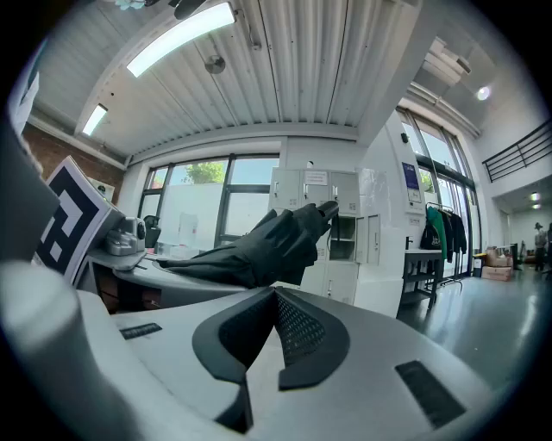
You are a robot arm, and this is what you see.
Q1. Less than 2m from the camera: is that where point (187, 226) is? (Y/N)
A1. Y

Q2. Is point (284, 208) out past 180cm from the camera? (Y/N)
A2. N

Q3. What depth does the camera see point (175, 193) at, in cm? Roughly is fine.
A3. 226

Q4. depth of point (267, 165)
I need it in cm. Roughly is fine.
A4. 208

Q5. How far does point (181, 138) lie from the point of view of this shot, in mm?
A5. 2011

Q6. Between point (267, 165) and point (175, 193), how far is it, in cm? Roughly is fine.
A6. 196

